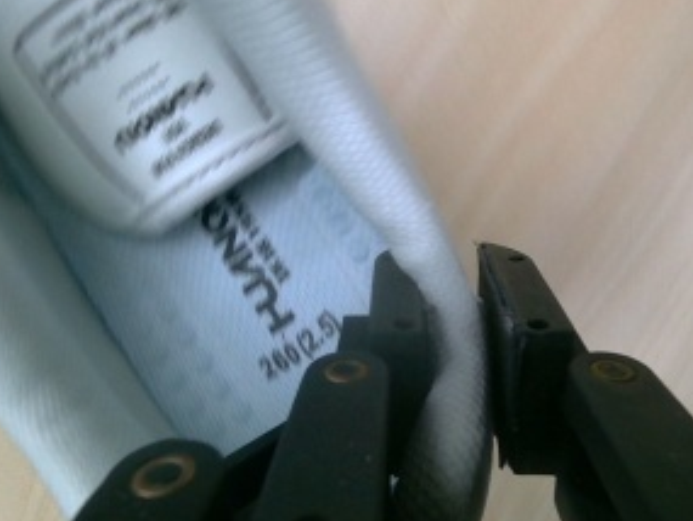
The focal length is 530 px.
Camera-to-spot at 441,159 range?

around 195mm

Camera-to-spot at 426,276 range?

around 101mm

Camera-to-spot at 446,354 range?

around 88mm

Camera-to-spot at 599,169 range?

around 189mm

